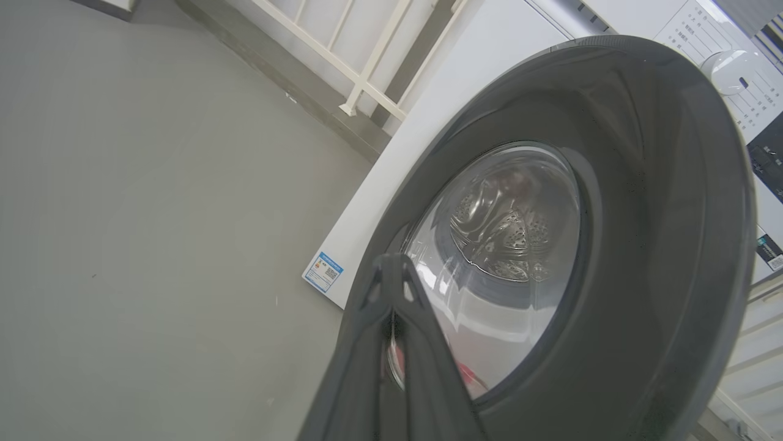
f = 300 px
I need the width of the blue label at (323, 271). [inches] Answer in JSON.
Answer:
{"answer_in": 2.9}
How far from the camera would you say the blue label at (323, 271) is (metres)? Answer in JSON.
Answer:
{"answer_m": 0.732}
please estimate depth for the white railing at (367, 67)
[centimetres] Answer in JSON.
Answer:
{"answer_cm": 135.9}
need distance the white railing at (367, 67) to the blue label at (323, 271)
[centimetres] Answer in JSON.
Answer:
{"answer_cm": 102.4}
